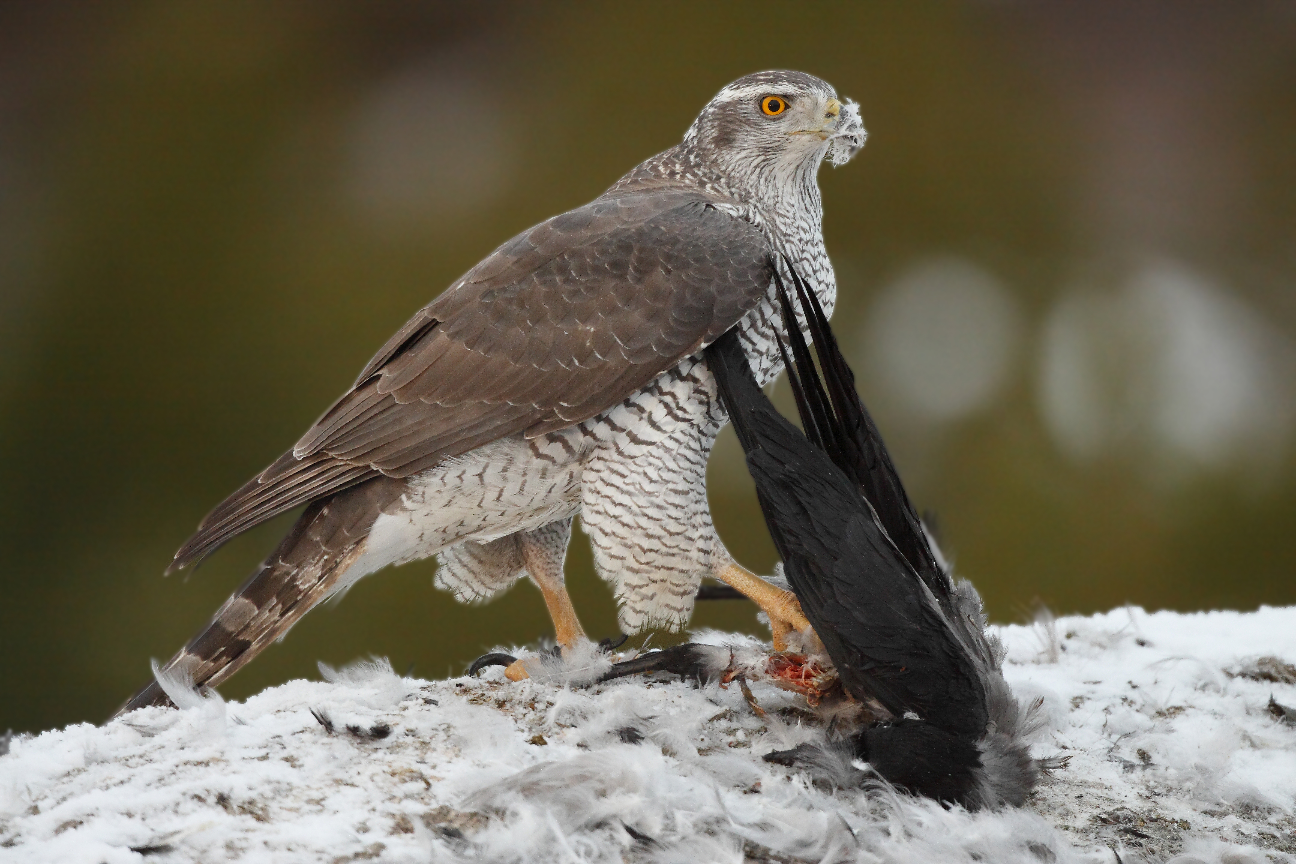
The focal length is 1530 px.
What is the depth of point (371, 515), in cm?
105.5
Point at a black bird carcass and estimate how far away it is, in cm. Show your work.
Location: (866, 596)
Opposite edges: (730, 332), (955, 802)
Size in the image = √((955 - 730)² + (802 - 332)²) = 521 px
Real size ≈ 31.0 cm
Depth = focal length × real size / size in the image = 1530 × 31.0 / 521 = 91.0 cm
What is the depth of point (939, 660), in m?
0.890
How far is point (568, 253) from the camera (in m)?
1.085
